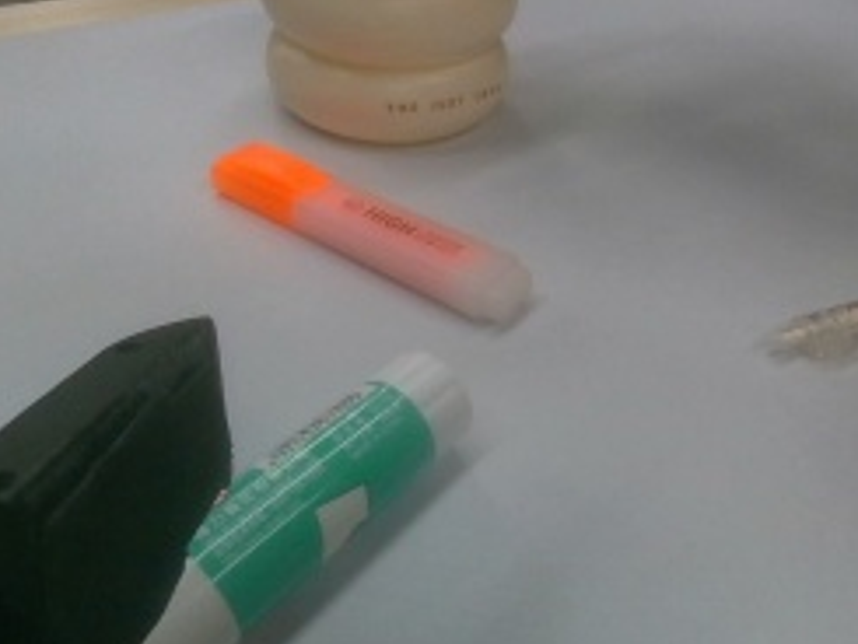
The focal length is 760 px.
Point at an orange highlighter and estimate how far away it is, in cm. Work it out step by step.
Position in the image: (457, 271)
Endpoints: (357, 262), (385, 201)
Span in pixels = sqrt((385 - 357)^2 + (262 - 201)^2) = 67 px
Physical span ≈ 2.2 cm
Distance = focal length * physical span / span in pixels = 760 * 2.2 / 67 = 25.0 cm
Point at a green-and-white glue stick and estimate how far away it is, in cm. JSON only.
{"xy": [292, 509], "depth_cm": 15.1}
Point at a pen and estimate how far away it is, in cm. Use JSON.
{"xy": [824, 337], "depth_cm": 23.6}
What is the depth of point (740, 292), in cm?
25.6
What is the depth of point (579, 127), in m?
0.336
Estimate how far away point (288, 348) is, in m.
0.217
